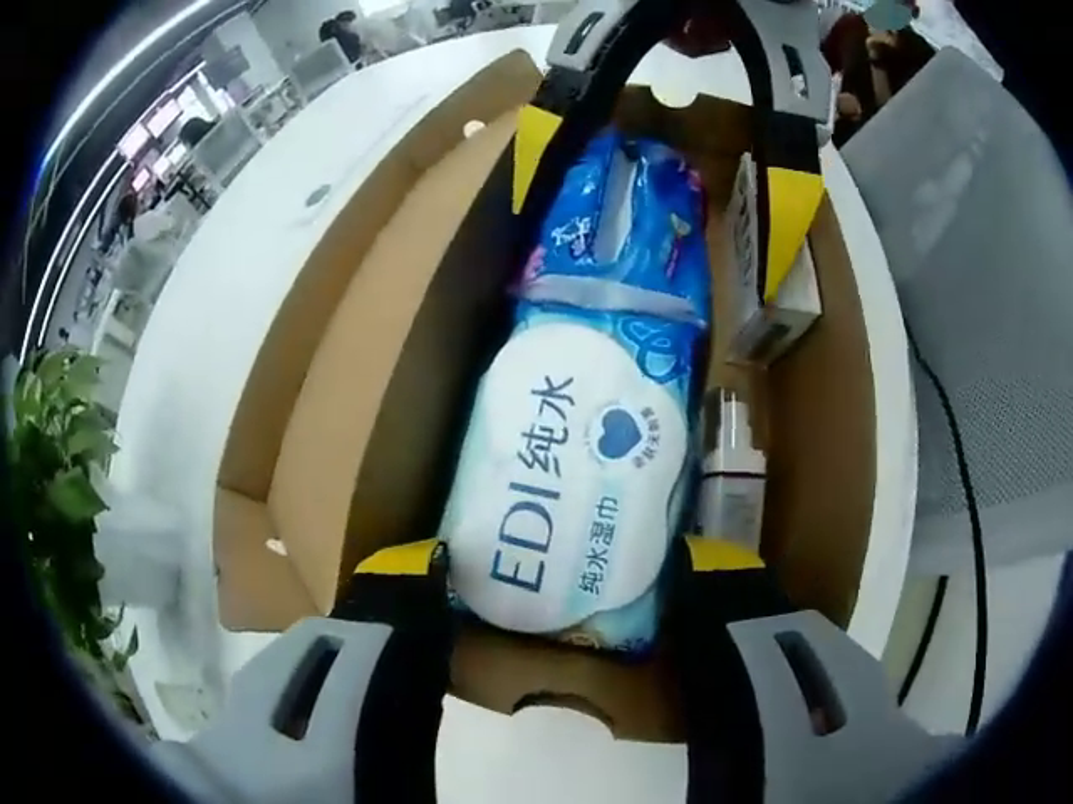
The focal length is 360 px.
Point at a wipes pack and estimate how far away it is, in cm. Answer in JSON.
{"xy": [564, 510], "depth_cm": 11.1}
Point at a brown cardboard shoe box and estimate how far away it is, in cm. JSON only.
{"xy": [389, 327], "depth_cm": 12.1}
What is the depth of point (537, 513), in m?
0.112
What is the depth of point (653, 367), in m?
0.128
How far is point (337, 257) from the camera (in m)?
0.213
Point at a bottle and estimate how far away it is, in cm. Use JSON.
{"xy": [735, 468], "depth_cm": 13.5}
